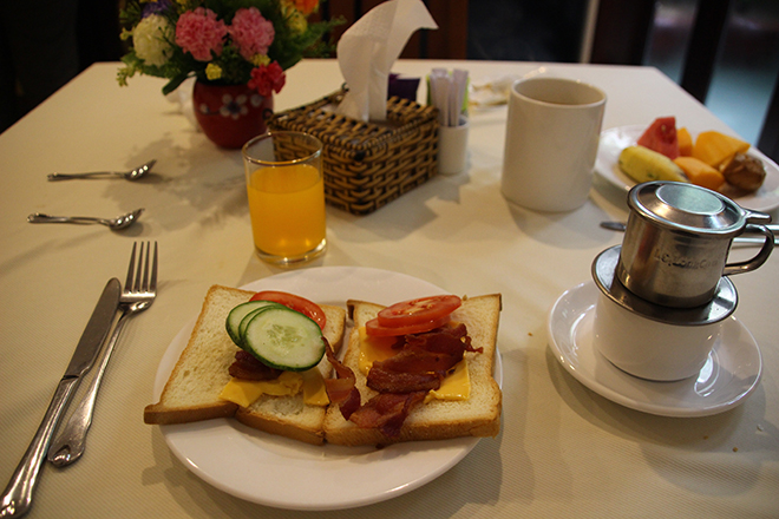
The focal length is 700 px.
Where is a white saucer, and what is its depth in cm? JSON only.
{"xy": [641, 393], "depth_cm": 45.6}
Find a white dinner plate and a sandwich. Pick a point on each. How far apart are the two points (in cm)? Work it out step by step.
White dinner plate: at (299, 460), depth ≈ 41.1 cm
Sandwich: at (328, 388), depth ≈ 44.5 cm
Offset across the image ≈ 3.9 cm
Depth offset = 44.5 - 41.1 = 3.4 cm
Total distance = √(offset across the image² + depth offset²) = √(3.9² + 3.4²) = 5.2 cm
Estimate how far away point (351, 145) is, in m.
0.647
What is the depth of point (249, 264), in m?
0.616
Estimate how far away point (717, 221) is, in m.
0.404
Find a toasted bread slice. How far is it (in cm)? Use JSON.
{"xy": [213, 378], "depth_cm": 45.5}
